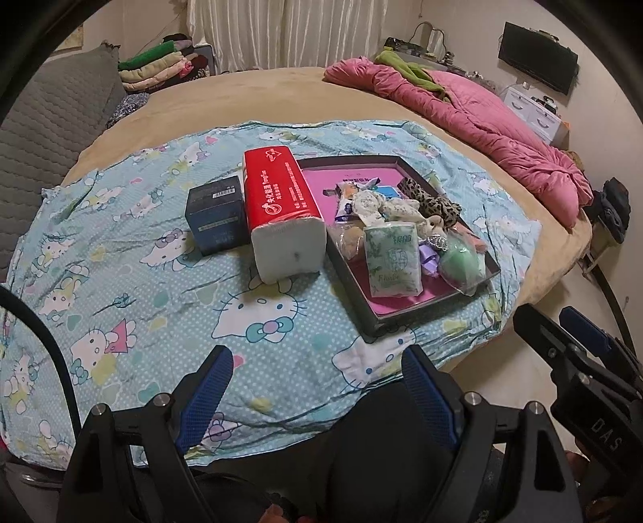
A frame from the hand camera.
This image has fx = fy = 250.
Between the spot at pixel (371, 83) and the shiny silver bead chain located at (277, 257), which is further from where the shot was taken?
No shiny silver bead chain in view, so I can't say.
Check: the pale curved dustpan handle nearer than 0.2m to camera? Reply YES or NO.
This photo doesn't show any pale curved dustpan handle.
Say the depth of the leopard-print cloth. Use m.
Somewhere near 0.290m.
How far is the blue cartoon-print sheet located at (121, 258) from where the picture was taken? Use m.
That's 0.293m.
